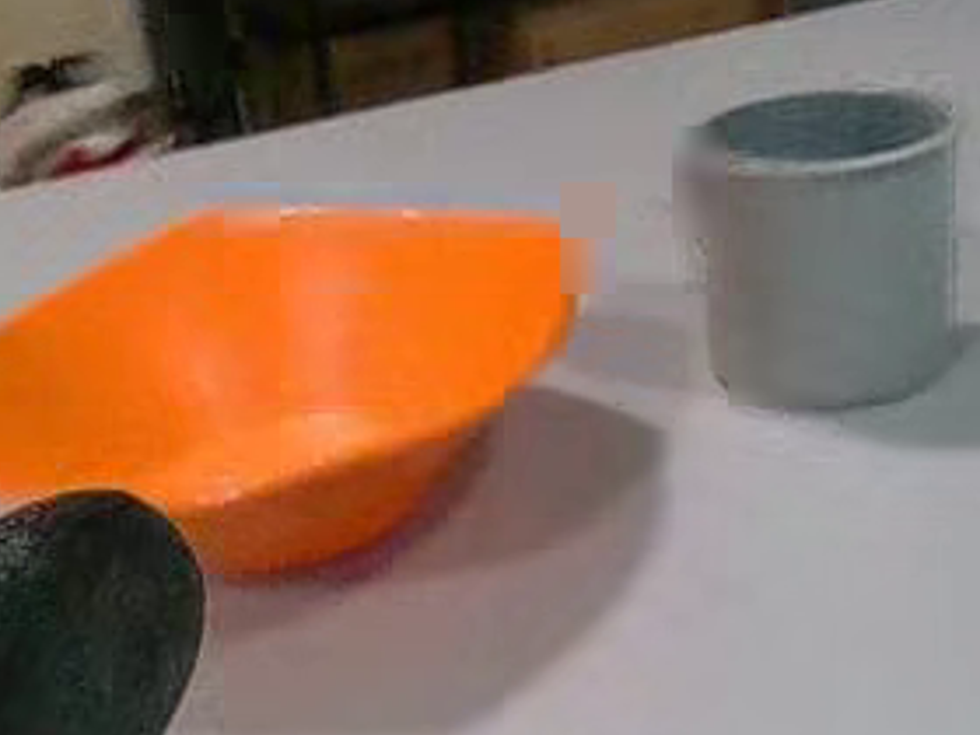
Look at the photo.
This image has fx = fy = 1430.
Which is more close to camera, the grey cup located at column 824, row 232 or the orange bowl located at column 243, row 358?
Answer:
The grey cup.
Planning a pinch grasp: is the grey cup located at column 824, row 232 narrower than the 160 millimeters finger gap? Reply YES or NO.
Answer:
YES.
